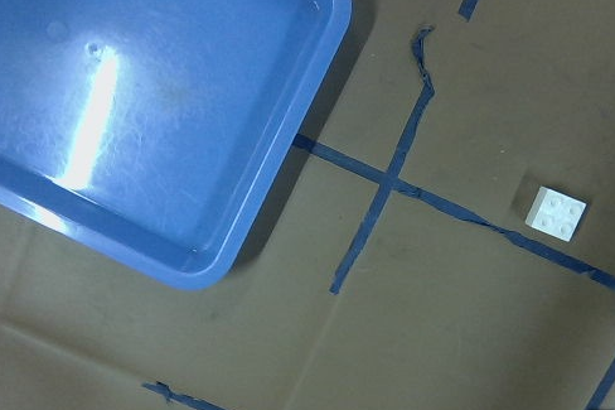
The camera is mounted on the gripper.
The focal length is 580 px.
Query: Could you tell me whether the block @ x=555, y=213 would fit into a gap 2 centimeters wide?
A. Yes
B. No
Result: B. No
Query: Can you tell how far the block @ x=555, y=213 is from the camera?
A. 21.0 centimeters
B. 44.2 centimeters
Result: B. 44.2 centimeters
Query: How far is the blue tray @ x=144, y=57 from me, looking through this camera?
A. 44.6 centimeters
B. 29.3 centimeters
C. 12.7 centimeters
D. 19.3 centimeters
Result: A. 44.6 centimeters
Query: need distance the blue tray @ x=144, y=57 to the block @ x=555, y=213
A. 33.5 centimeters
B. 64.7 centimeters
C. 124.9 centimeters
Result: A. 33.5 centimeters
